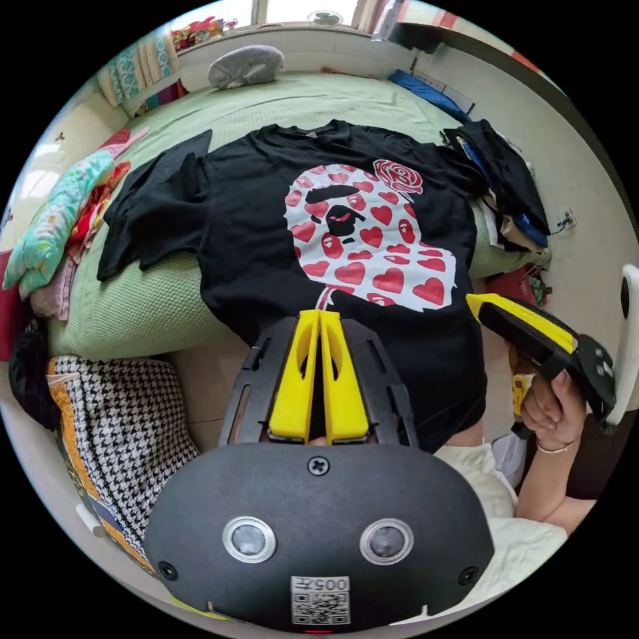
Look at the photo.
Would you say the point at (448, 329) lies more than 3 in from where the camera is?
Yes.
Say which is nearer to the lens: the point at (283, 162) or the point at (455, 436).
The point at (455, 436).
The point at (237, 287) from the point at (259, 295), distance, in inches?
1.7 in.
Is the camera more than 15 in away from the point at (421, 327)?
No.
Looking at this photo, is the point at (265, 195) or the point at (259, 295) farther from where the picture was taken?
The point at (265, 195).
The point at (237, 287) is how far from the camera, in inches?
9.8 in.
how far between the point at (448, 329) and the point at (265, 195)
Give it in inches.
14.2 in.
